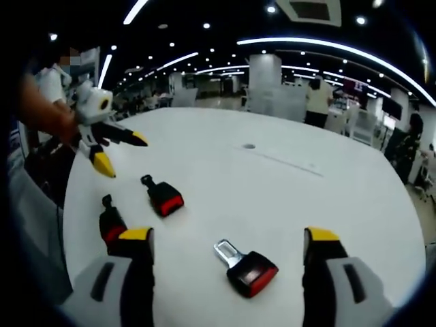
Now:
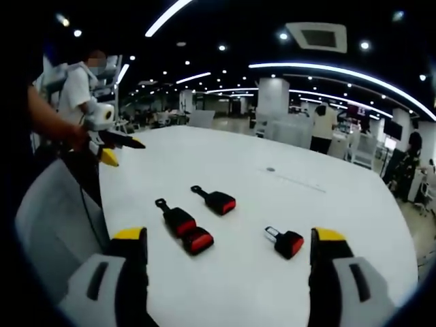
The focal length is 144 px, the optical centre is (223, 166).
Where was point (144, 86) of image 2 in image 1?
[131, 73]
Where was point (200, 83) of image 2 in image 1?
[189, 64]
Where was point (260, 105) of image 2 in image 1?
[251, 82]
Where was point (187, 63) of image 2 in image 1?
[172, 44]
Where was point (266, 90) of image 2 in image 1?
[257, 67]
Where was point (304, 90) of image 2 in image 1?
[298, 66]
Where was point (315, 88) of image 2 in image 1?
[308, 63]
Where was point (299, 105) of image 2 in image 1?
[292, 81]
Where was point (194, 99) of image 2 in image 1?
[184, 81]
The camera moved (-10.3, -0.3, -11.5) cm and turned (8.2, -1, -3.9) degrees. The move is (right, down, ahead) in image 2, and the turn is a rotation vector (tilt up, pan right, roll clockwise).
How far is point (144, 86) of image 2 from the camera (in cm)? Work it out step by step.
Same point in image 1: (131, 73)
Lens distortion: too large to triangulate
Depth by eye ≈ 510.5 cm
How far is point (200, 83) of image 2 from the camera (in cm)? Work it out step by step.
Same point in image 1: (189, 64)
Lens distortion: too large to triangulate
Depth by eye ≈ 593.1 cm
